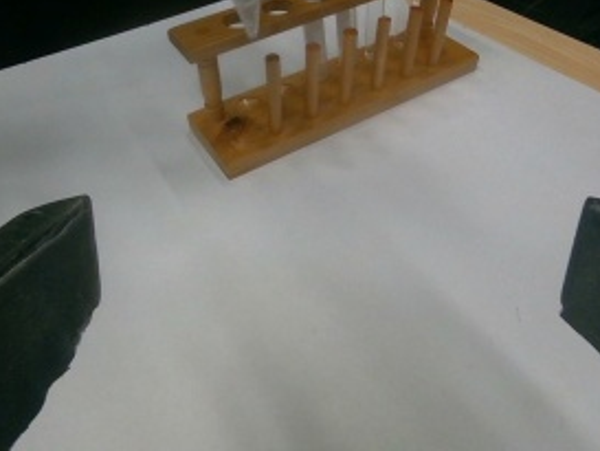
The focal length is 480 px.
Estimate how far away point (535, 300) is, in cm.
25.7
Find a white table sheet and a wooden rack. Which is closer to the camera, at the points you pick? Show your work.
White table sheet: at (328, 313), depth ≈ 25.7 cm
Wooden rack: at (251, 126), depth ≈ 34.5 cm
Depths: 25.7 < 34.5
Closer: white table sheet
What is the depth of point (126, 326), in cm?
25.6
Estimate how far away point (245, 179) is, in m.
0.331
